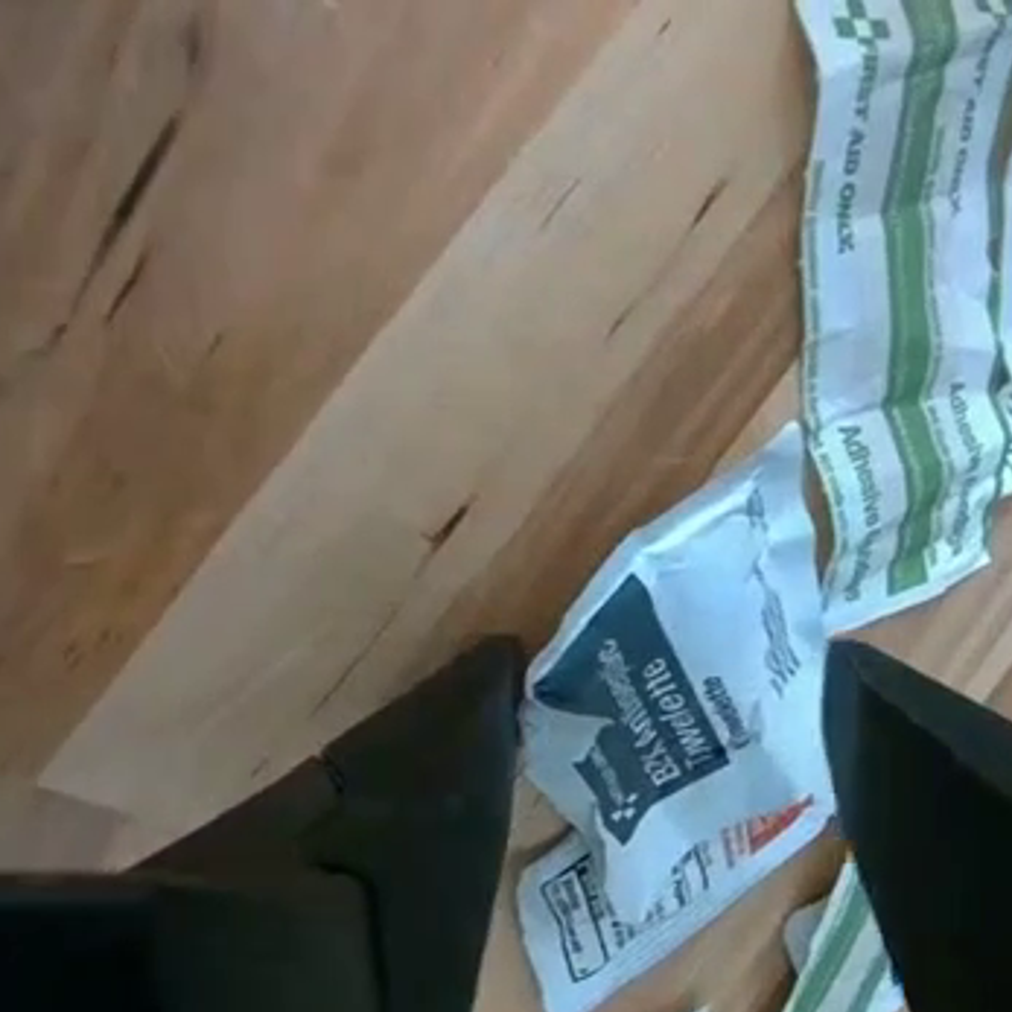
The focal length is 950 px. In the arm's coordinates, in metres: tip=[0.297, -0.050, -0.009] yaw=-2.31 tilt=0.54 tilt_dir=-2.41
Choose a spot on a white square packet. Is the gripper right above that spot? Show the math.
White square packet: pixel (648, 742)
Spot straight below the gripper: (663, 690)
Offset right in the image ≈ -0.002 m
Offset up in the image ≈ -0.007 m
Image right, in the arm's axes = (cos(yaw), sin(yaw)) = (cos(-2.31), sin(-2.31)) = (-0.674, -0.739)
Image up, in the arm's axes = (-sin(yaw), cos(yaw)) = (0.739, -0.674)
Move = offset right × image right + offset up × image up = -0.002 × (-0.674, -0.739) + (-0.007) × (0.739, -0.674) = (-0.004, 0.006) m
New position = tip + move = (0.297, -0.050) + (-0.004, 0.006) = (0.293, -0.044) m
Length of the move = √((-0.004)² + 0.006²) = 0.007 m
Lined up (within 0.02 m)? 0.007 < 0.02, so yes
